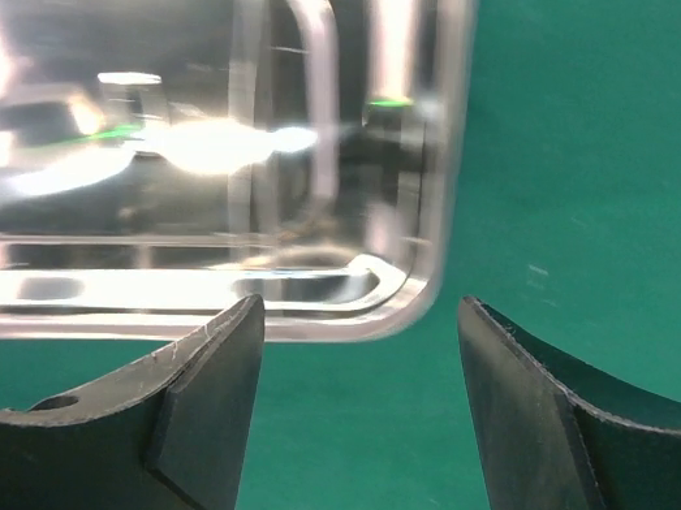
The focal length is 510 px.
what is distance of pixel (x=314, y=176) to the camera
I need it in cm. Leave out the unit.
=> 16.5
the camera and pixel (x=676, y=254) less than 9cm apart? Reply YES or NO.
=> NO
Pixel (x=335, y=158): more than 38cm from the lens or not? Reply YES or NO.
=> NO
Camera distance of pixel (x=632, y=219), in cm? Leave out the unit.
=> 16.9
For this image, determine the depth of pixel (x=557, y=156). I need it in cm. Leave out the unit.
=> 15.9
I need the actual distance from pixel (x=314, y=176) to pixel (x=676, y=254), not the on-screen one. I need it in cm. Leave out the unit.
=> 13.1
